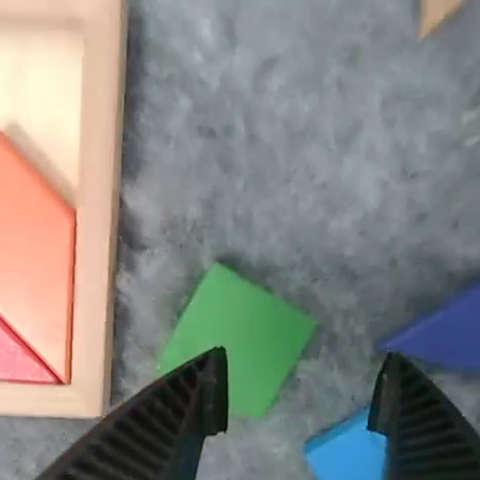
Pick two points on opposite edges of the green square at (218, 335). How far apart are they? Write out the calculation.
True size ~ 3.6 cm
Endpoints: (180, 314), (287, 374)
Apparent size = sqrt((287 - 180)**2 + (374 - 314)**2) = 123 px
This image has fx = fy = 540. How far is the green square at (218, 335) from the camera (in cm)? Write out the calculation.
Distance = focal length * true size / apparent size = 540 * 3.6 / 123 = 15.8 cm
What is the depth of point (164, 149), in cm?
15.6
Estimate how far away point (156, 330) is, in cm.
16.4
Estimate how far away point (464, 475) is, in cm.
8.8
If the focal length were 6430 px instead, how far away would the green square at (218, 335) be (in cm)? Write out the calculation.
Distance = focal length * true size / apparent size = 6430 * 3.6 / 123 = 188.2 cm
